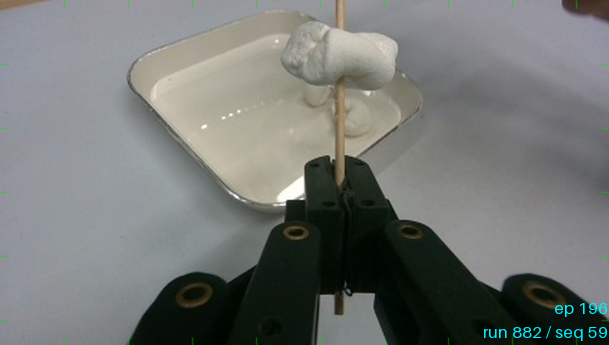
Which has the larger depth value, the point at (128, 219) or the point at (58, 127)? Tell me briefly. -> Farther: the point at (58, 127)
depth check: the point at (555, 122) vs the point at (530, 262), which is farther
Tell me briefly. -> Probably the point at (555, 122).
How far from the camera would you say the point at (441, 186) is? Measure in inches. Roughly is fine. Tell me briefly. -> Close to 7 inches.
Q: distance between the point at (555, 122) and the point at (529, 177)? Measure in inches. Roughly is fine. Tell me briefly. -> About 3 inches.
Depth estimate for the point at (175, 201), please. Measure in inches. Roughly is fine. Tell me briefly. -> That's 6 inches.
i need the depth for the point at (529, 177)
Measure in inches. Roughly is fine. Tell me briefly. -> Its depth is about 8 inches.
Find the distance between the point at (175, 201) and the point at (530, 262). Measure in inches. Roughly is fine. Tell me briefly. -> Somewhere around 8 inches.
